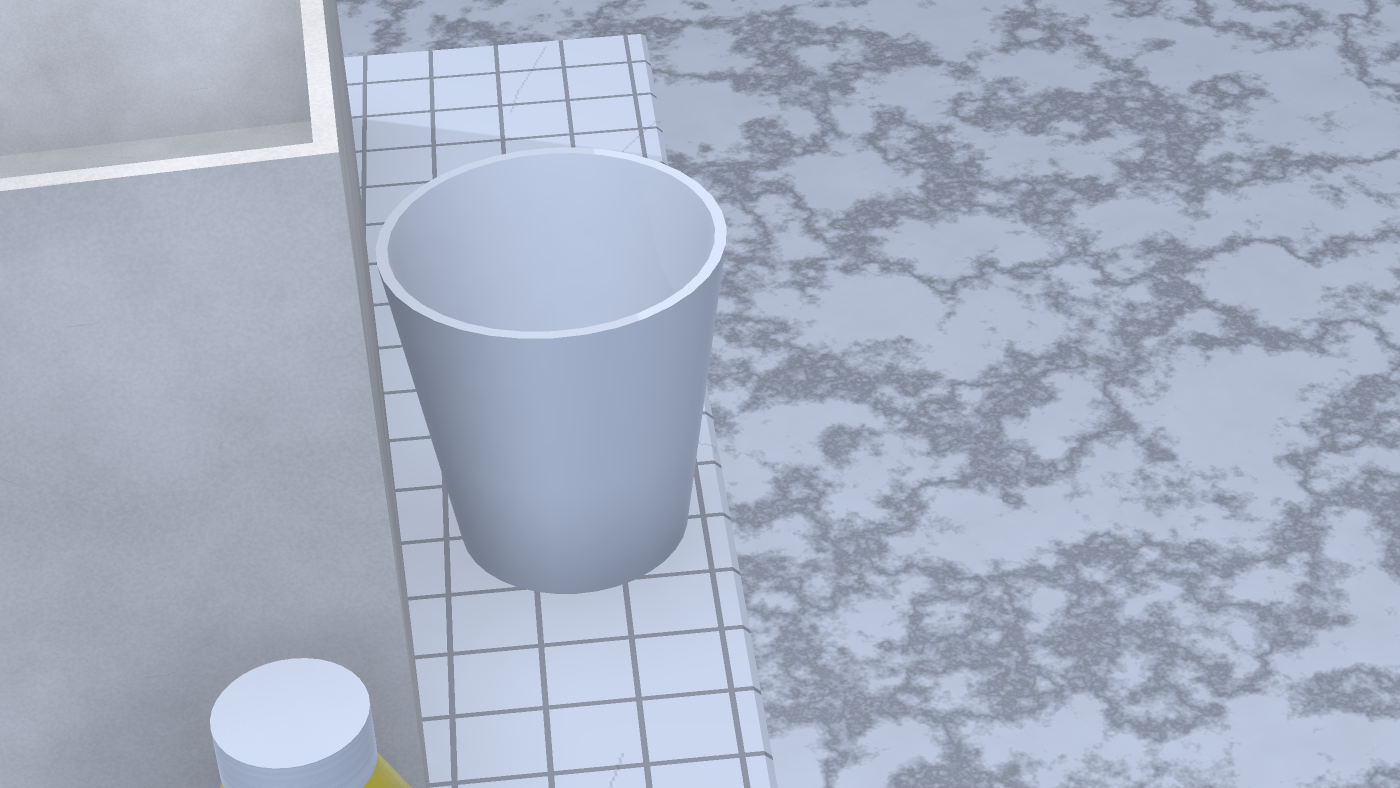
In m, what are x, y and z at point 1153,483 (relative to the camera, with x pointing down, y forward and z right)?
(0.072, 2.048, 0.363)

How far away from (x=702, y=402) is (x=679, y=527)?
39mm

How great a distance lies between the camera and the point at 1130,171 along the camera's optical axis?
243.0 cm

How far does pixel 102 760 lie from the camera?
1.710 ft

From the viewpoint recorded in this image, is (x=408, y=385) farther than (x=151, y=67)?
No

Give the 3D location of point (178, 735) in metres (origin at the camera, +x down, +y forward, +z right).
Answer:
(0.069, 0.521, -0.106)

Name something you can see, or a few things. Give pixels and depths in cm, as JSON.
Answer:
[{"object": "cup", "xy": [562, 407], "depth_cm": 63.8}]

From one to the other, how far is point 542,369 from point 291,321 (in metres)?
0.166

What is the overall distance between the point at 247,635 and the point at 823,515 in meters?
1.534

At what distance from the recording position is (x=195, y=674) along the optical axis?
0.512m

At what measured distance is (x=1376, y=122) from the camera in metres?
2.487

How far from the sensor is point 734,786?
628mm

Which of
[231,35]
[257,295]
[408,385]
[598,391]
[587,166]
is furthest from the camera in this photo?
[231,35]

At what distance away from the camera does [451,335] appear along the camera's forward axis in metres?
0.630

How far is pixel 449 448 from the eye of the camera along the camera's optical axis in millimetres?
667

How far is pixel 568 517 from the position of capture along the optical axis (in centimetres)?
66.7

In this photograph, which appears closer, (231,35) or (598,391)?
(598,391)

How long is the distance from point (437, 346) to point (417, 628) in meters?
0.086
